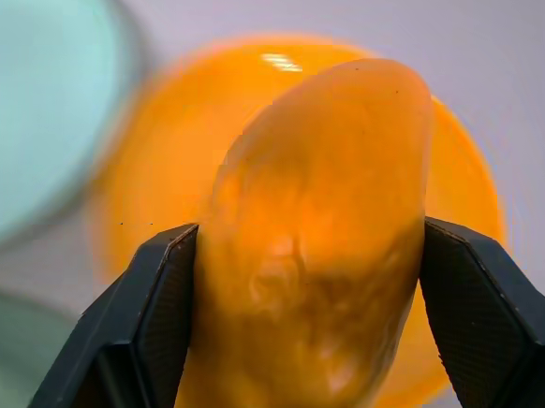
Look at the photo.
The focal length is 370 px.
Point to a mango.
(316, 257)

